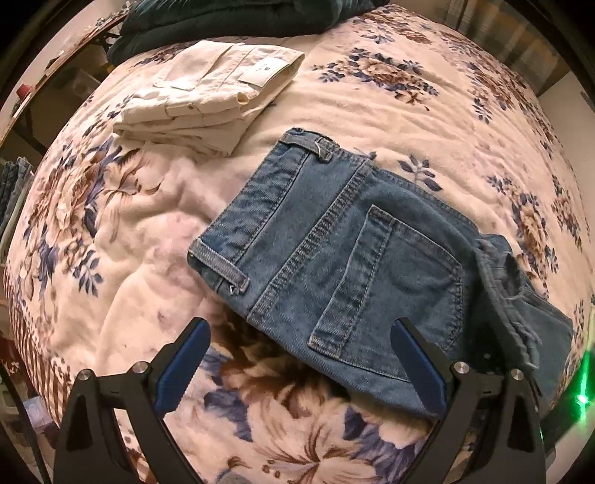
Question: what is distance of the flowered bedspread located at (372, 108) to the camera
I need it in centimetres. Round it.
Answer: 28 centimetres

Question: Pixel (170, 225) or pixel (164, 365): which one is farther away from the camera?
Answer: pixel (170, 225)

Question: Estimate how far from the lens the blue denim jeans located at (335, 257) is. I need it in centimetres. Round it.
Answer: 18 centimetres

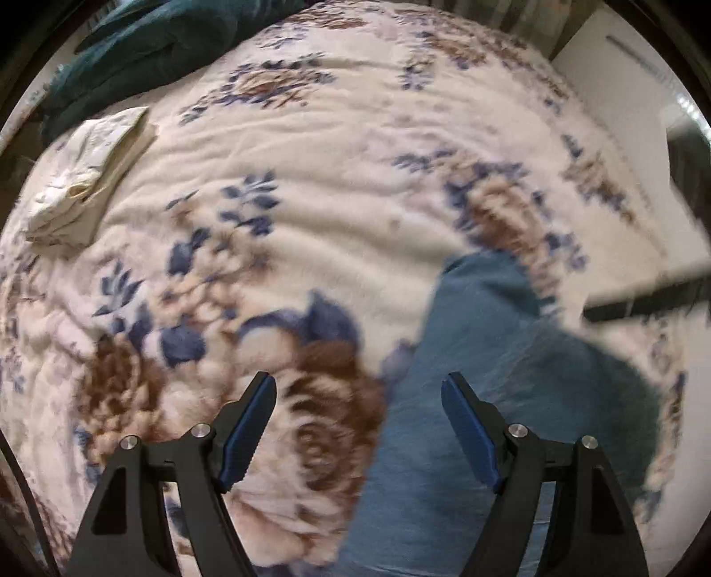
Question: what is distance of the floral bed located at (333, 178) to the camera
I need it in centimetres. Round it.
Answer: 24 centimetres

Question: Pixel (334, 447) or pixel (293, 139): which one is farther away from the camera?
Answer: pixel (293, 139)

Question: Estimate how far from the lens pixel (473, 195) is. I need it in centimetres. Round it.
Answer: 24 centimetres

